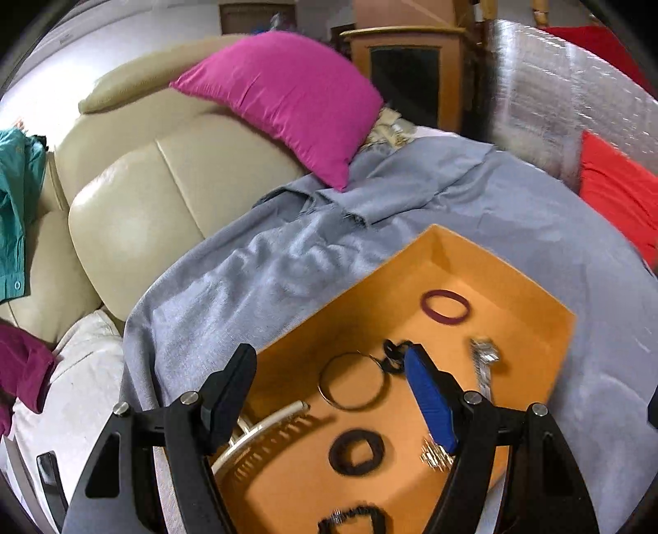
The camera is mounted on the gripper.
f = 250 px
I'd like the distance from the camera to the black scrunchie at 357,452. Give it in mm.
178 mm from the camera.
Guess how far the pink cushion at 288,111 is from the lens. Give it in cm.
Looks like 34.0 cm.
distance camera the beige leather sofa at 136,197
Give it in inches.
Maybe 12.3 in.
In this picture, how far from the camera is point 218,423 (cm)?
About 6.9 cm from the camera.
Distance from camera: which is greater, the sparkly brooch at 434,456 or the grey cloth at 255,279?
The grey cloth is further.
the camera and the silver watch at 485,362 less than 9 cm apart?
nope
